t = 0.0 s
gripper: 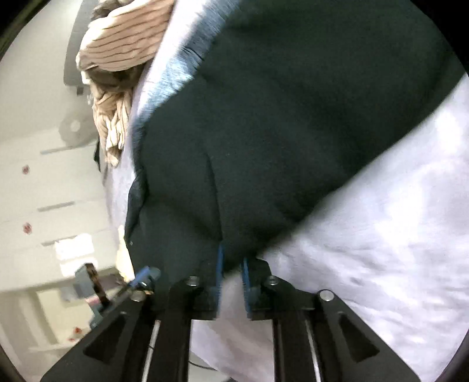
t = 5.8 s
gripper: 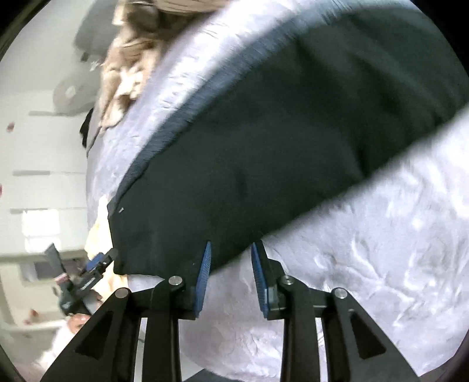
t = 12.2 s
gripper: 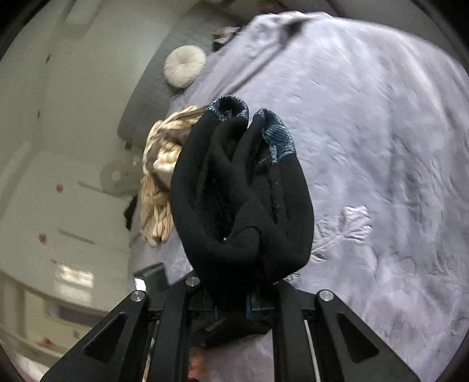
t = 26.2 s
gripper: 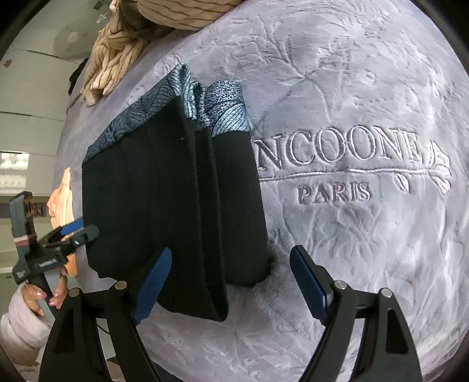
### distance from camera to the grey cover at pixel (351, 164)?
About 107 millimeters.

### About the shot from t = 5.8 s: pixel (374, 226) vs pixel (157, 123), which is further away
Pixel (157, 123).

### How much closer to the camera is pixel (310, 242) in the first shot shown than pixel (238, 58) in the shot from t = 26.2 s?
41 millimeters.

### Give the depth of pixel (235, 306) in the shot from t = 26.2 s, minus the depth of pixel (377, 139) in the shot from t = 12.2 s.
-25 millimeters.

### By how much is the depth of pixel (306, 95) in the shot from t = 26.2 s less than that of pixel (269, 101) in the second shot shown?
21 millimeters.

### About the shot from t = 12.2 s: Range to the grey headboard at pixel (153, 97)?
About 1251 millimeters.

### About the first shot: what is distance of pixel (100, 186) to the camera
About 1538 millimeters.

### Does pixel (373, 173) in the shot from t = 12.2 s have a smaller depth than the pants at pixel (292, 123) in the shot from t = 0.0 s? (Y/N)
N.

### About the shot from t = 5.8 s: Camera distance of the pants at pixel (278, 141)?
About 135 millimeters.

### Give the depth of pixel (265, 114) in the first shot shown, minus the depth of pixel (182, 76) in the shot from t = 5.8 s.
-128 millimeters.

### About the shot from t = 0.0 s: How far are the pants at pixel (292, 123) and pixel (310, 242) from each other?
About 68 millimeters.

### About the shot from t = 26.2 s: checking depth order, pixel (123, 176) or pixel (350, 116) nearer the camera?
Pixel (350, 116).

